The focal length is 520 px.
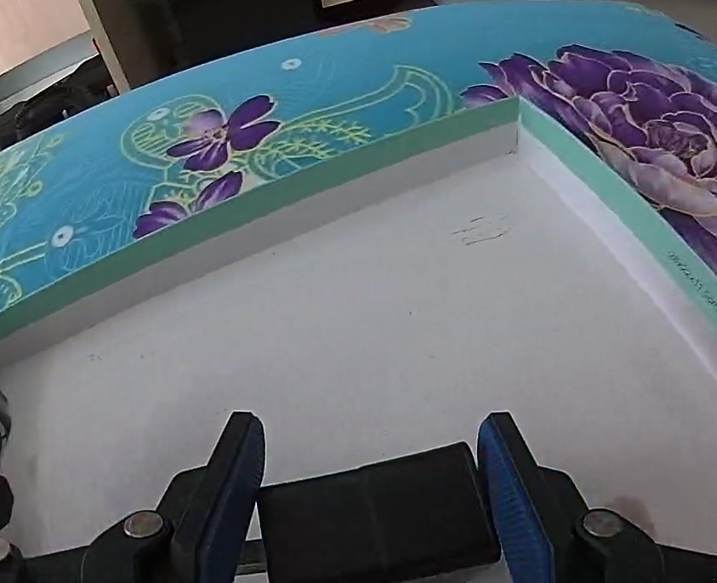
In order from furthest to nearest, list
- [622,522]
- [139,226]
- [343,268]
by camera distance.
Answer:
1. [139,226]
2. [343,268]
3. [622,522]

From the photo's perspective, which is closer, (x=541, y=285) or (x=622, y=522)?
(x=622, y=522)

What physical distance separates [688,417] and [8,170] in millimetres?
424

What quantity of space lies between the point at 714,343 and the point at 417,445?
109 mm

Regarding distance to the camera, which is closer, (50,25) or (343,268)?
(343,268)

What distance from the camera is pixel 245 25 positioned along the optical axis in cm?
110.1

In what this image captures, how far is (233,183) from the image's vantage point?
0.26 meters

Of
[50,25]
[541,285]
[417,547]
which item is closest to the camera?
[417,547]

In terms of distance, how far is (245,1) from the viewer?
1.05 m

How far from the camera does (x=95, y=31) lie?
77.1 centimetres

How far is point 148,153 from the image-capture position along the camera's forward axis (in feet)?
0.94

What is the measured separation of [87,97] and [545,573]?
3.987 ft

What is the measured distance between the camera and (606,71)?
265mm

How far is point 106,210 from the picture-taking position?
265 millimetres

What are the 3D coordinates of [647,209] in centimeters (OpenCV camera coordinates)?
(10.4, -3.0, 16.6)

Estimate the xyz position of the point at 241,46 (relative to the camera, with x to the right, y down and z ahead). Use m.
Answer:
(-0.283, -0.590, 1.139)

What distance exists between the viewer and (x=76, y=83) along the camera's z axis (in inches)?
40.76

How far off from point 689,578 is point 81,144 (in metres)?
0.38

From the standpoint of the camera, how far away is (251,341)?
0.20 m

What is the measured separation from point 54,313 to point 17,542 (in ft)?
0.33

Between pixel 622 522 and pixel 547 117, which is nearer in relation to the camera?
pixel 622 522

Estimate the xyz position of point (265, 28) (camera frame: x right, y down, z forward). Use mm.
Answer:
(-222, -625, 1117)

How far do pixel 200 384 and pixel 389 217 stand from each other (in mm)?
105
